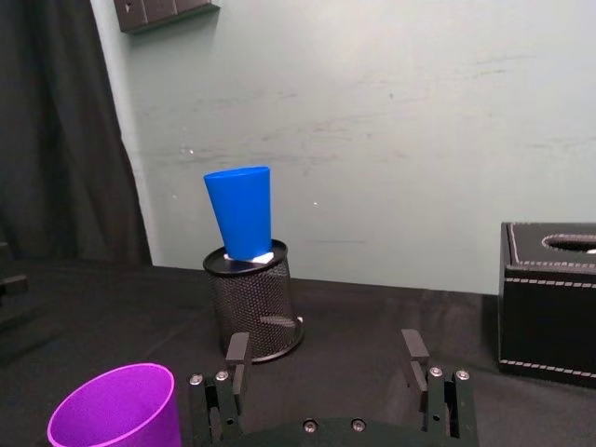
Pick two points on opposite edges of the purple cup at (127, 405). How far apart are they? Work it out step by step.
True span: about 6.7 cm
Edge pixels: (59, 405), (177, 405)
Span in the image = 177 - 59 = 118 px
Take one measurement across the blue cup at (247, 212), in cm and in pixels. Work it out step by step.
True span: about 5.2 cm
Edge pixels: (216, 218), (271, 209)
Span in the image = sqrt((271 - 216)^2 + (218 - 209)^2) = 56 px
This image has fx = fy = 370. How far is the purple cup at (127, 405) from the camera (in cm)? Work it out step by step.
Depth = focal length * true span / span in the image = 370 * 6.7 / 118 = 21.0 cm
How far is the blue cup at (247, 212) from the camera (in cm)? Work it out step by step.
Depth = focal length * true span / span in the image = 370 * 5.2 / 56 = 34.4 cm
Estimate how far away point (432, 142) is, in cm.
68.4
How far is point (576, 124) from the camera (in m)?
0.59
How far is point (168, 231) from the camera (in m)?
1.03
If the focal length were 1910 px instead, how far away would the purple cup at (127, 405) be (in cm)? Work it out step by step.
Depth = focal length * true span / span in the image = 1910 * 6.7 / 118 = 108.4 cm
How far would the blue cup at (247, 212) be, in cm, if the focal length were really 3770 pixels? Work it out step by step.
Depth = focal length * true span / span in the image = 3770 * 5.2 / 56 = 350.1 cm
